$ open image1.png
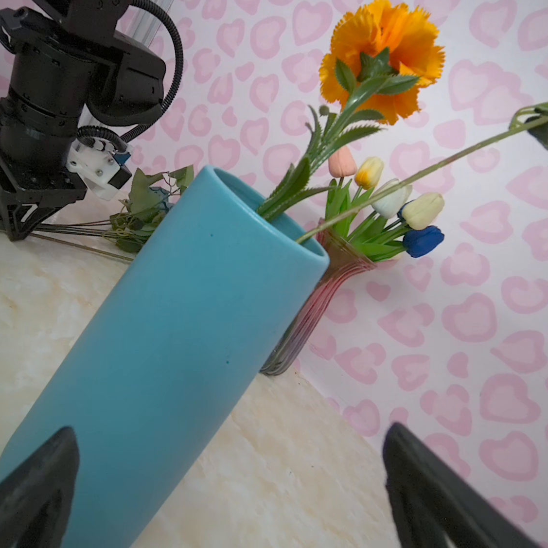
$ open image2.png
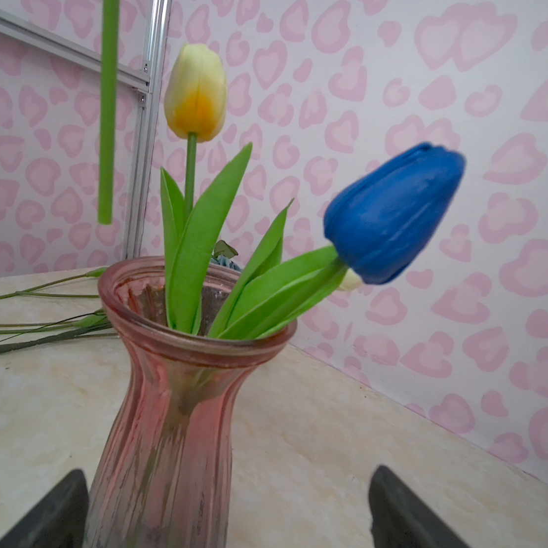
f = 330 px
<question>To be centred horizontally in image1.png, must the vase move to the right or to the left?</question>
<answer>Right</answer>
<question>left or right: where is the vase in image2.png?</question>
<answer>Left</answer>
